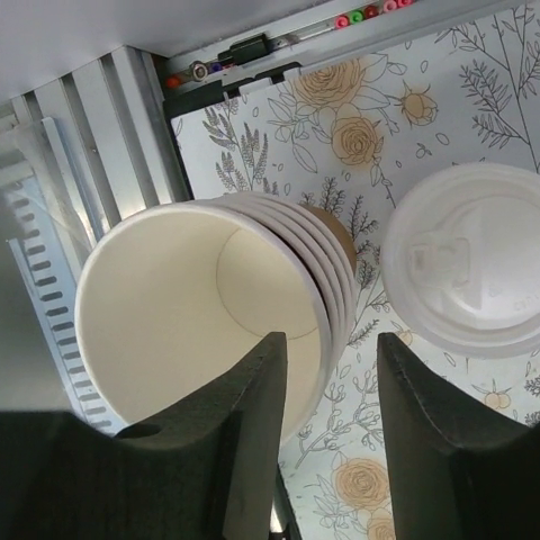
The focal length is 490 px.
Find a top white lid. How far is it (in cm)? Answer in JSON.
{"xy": [488, 246], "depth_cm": 22.7}
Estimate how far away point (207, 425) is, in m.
0.076
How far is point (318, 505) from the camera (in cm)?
33.2
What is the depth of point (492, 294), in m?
0.231
